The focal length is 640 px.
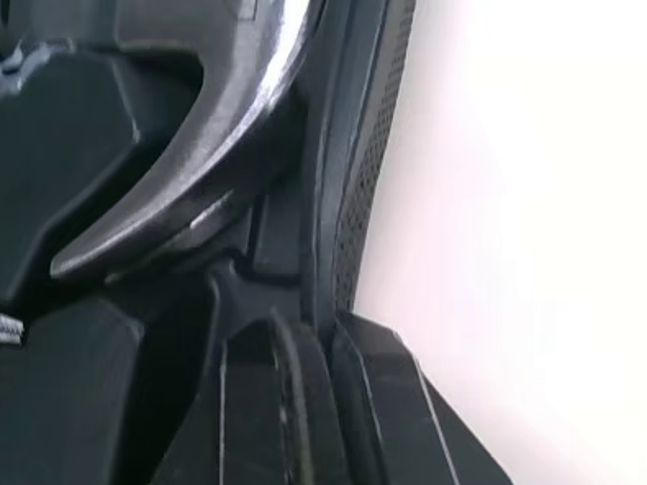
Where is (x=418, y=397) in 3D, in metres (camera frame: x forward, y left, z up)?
(0.070, -0.010, -0.017)

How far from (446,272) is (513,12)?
0.188 feet

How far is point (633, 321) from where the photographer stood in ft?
0.372

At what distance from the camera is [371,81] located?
0.097 meters

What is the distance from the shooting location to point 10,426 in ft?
0.331

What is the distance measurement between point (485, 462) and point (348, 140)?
0.050 metres

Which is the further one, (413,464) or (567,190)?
(567,190)

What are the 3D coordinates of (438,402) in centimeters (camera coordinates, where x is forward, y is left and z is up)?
(7.0, -1.2, -1.7)

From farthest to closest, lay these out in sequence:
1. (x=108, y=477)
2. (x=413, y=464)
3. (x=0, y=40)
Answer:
(x=0, y=40)
(x=108, y=477)
(x=413, y=464)

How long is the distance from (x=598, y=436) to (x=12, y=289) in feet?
0.333

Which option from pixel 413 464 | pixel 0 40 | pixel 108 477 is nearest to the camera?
pixel 413 464

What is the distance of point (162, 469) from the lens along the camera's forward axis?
2.37 inches

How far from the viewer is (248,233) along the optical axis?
116mm

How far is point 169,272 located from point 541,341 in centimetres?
6.6

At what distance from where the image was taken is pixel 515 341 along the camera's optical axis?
0.116 m

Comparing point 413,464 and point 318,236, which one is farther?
point 318,236

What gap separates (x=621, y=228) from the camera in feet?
0.391

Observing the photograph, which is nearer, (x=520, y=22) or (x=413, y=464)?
(x=413, y=464)

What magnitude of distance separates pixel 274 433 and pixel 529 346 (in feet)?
0.217

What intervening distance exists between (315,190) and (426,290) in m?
0.037

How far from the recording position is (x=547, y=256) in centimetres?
12.0

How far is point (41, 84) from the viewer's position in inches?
4.44

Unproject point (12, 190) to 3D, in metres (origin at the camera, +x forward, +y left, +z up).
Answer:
(0.110, 0.056, 0.009)
